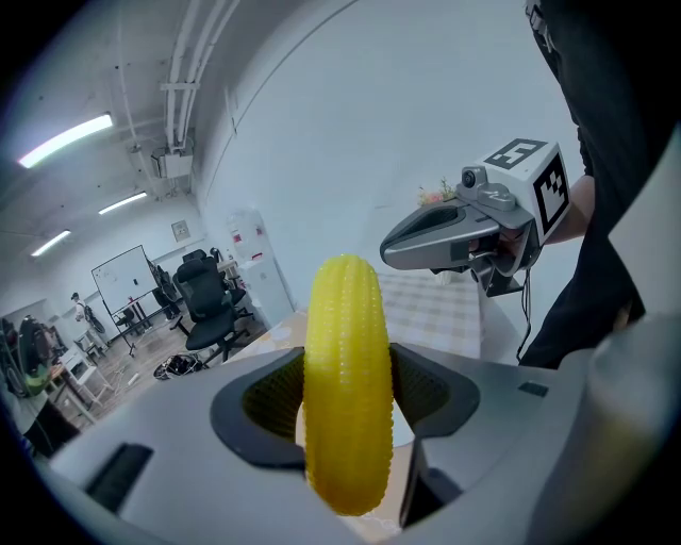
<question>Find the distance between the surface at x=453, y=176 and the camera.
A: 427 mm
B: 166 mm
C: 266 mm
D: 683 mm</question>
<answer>A</answer>
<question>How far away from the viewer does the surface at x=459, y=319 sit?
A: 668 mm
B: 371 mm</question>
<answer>B</answer>
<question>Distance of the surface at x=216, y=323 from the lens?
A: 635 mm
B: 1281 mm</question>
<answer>B</answer>
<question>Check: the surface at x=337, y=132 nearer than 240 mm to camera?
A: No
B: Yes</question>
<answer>A</answer>
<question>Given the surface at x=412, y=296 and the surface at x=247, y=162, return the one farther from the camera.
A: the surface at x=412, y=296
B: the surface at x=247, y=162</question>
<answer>B</answer>
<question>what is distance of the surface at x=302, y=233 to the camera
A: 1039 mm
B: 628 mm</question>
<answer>A</answer>
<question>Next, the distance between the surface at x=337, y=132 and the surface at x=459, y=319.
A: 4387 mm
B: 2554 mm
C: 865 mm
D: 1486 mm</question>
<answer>C</answer>
